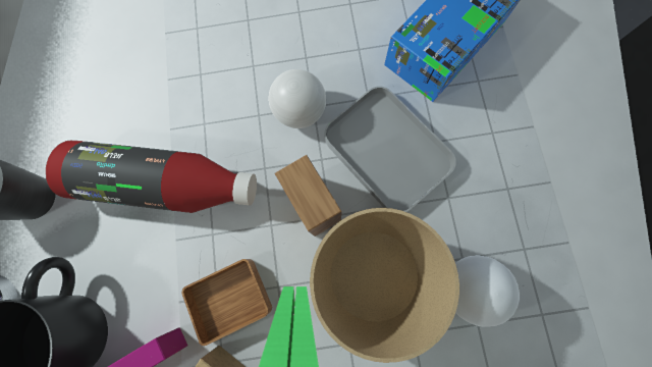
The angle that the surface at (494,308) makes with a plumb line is 67°.
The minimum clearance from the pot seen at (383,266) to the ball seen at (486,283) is 0.01 metres.
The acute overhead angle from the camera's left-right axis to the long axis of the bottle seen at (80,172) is 7°.
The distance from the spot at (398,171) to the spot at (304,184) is 0.12 metres.
